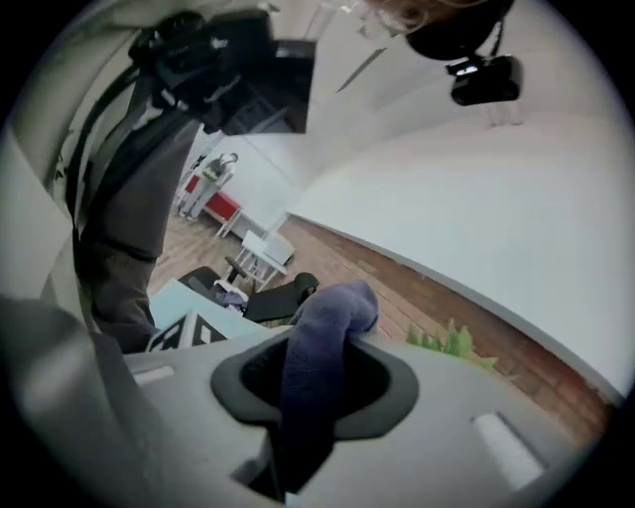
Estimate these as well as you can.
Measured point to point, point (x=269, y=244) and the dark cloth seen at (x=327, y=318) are 177.6 cm apart.
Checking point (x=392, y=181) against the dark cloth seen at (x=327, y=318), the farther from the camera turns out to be point (x=392, y=181).
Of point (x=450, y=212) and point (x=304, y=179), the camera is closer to point (x=450, y=212).
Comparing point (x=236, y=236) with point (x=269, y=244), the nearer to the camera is point (x=269, y=244).
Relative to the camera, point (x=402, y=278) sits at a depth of 70.5 cm.
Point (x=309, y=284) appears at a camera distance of 100.1 cm.
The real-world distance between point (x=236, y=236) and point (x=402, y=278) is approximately 352.8 cm.
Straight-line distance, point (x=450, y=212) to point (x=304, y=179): 312.2 cm.
